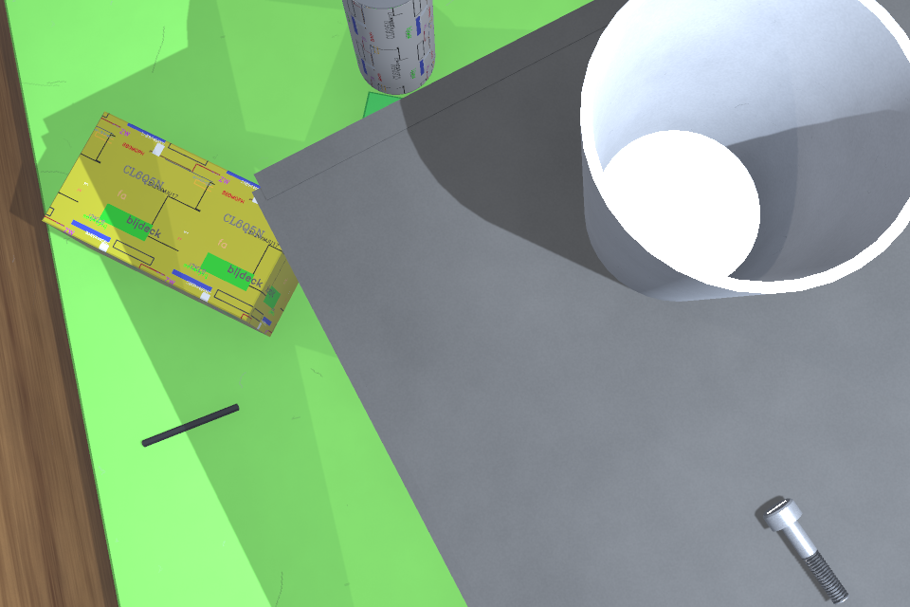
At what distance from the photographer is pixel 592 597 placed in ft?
1.04

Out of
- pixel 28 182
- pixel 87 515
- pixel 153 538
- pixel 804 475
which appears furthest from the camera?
pixel 28 182

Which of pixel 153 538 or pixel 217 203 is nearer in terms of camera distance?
pixel 217 203

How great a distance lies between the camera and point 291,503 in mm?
609

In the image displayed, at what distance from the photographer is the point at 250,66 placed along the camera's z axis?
65.6 centimetres

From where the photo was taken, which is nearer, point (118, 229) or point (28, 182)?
point (118, 229)

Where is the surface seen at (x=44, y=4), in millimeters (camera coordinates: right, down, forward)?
(-285, -207, 663)

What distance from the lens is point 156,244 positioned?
559 mm

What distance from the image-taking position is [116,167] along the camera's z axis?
0.57m

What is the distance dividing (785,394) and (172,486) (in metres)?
0.42

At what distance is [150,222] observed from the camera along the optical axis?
561 millimetres

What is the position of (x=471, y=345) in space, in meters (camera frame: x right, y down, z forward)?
(0.006, 0.015, 0.330)

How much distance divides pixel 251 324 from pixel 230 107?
0.560ft

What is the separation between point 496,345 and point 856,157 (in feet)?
0.42

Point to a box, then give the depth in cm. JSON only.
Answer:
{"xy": [175, 222], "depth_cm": 56.1}

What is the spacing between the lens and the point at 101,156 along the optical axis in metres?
0.57

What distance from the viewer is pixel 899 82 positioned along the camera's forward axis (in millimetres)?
252

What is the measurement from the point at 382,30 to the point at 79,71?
239mm
